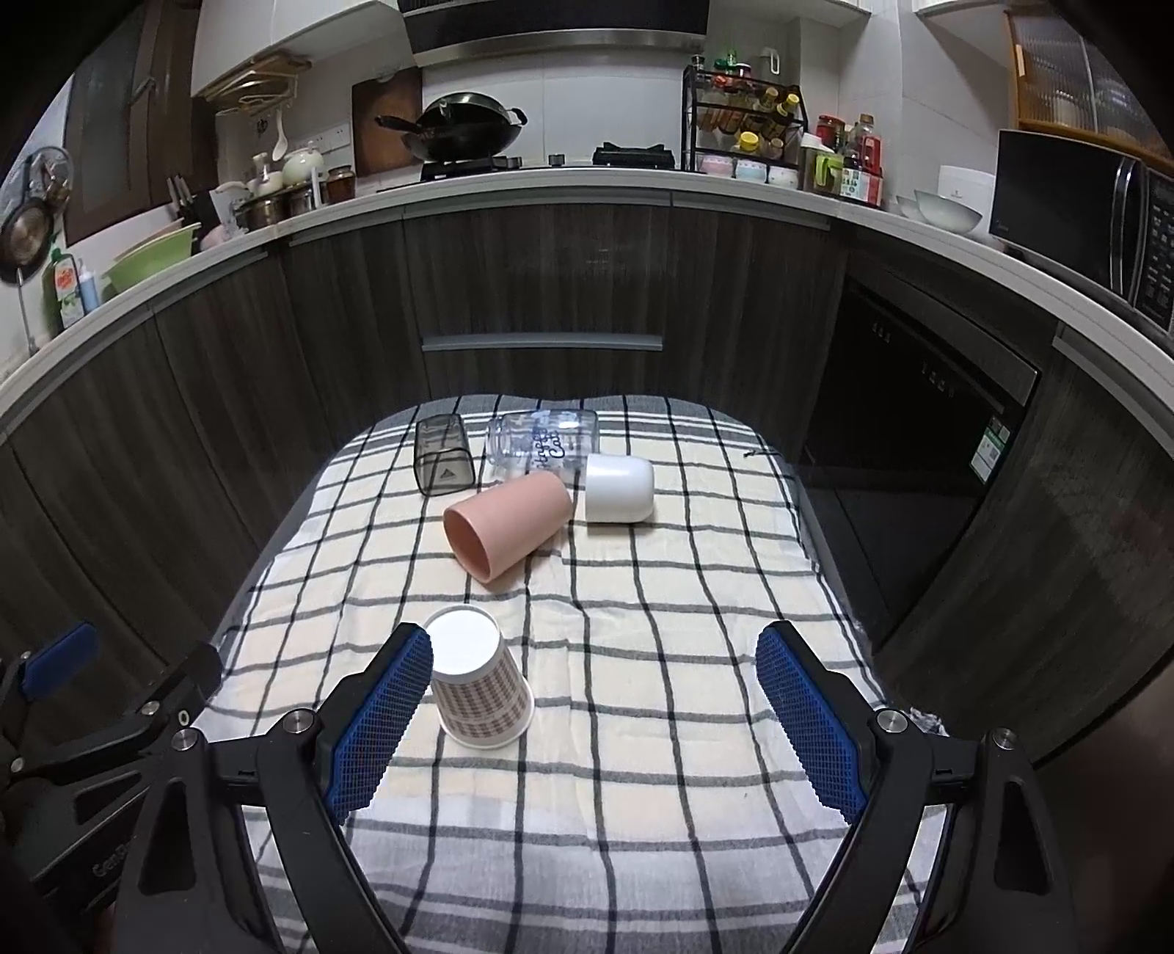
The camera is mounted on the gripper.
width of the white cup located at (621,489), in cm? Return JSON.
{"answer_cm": 6.5}
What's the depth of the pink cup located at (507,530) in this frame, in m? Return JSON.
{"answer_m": 0.367}
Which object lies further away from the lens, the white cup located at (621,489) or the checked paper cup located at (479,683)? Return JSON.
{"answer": "white cup"}
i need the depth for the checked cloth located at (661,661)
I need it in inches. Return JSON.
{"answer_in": 13.1}
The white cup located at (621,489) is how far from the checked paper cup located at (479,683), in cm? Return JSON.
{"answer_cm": 22.9}
